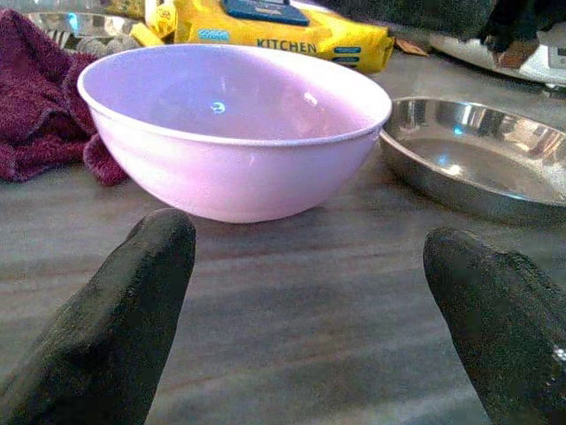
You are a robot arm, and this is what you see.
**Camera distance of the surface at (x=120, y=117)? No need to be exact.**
Depth: 12 cm.

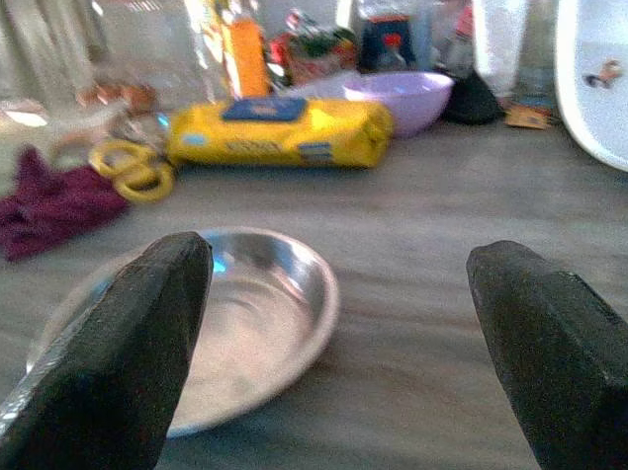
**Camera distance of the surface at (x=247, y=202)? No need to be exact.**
Depth: 40 cm.

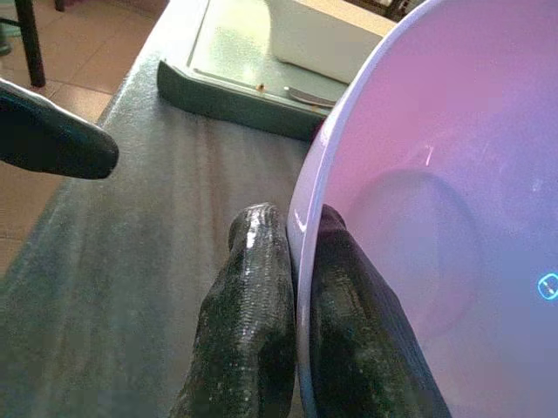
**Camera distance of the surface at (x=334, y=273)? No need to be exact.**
Depth: 6 cm.

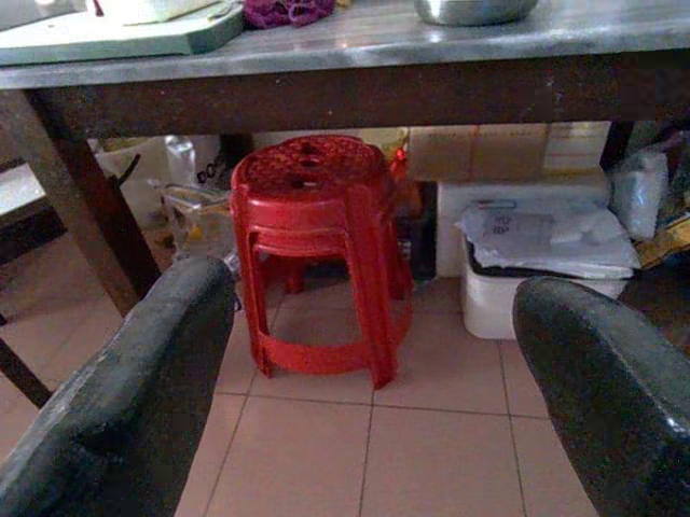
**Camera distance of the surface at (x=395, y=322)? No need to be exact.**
Depth: 99 cm.

